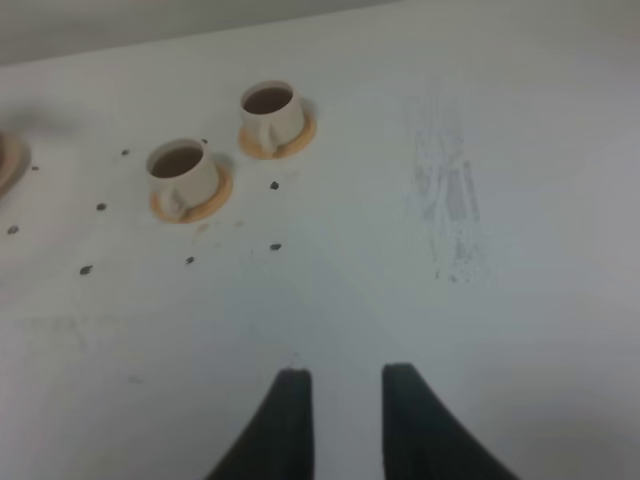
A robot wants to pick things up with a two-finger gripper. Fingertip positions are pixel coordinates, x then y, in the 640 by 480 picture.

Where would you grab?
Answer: [[145, 201], [228, 164]]

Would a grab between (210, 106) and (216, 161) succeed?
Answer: No

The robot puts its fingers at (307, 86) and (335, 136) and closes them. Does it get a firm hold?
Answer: No

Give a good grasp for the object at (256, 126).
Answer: [[234, 134], [315, 110]]

